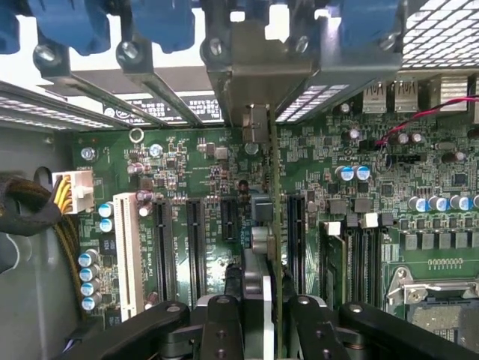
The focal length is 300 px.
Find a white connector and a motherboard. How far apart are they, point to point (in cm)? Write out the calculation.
White connector: pixel (80, 179), depth ~ 16.5 cm
Motherboard: pixel (379, 221), depth ~ 16.8 cm
Gap across the image ~ 17.2 cm
Depth gap = 16.8 - 16.5 = 0.3 cm
Distance = sqrt(gap across the image**2 + depth gap**2) = sqrt(17.2**2 + 0.3**2) = 17.2 cm
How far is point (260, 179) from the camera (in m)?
0.18
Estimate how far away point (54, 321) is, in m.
0.17
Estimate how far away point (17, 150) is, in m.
0.14
